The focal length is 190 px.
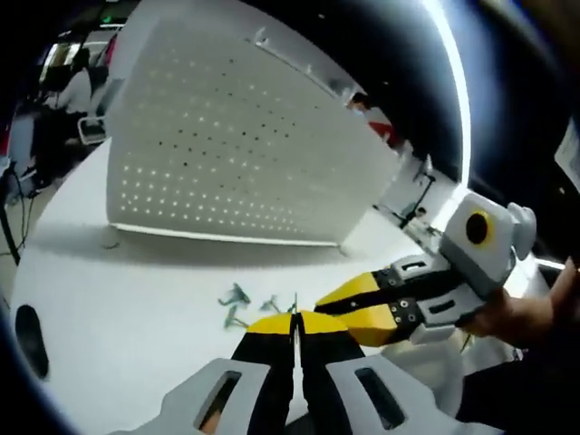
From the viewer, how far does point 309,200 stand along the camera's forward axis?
469mm

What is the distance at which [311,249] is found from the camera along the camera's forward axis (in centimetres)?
57.6

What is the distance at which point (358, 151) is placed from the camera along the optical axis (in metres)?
0.443

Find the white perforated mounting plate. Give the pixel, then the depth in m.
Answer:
[227, 154], 0.299 m

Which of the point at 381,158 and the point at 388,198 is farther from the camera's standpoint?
the point at 388,198

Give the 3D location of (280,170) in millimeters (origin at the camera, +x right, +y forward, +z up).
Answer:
(-26, 374, 102)

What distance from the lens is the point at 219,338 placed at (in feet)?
0.739

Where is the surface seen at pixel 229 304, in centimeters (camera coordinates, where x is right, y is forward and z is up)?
(-10.5, 28.6, -13.5)

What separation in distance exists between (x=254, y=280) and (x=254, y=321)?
3.68 inches

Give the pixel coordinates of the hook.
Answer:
(295,302)

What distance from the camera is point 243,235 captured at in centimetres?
43.4

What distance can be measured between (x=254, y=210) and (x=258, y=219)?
0.031 metres

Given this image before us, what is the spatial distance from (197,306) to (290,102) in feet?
1.204

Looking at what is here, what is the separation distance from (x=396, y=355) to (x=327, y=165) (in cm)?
45.8

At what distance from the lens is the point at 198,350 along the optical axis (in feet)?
0.629

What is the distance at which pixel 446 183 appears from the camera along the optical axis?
3838mm

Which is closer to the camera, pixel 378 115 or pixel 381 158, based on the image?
pixel 381 158

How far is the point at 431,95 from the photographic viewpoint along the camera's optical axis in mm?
2103

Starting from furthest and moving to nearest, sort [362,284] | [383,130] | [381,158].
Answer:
[383,130] > [381,158] > [362,284]

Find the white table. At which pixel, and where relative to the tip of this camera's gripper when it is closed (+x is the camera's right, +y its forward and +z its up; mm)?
(137,299), offset (-222, 68, -61)
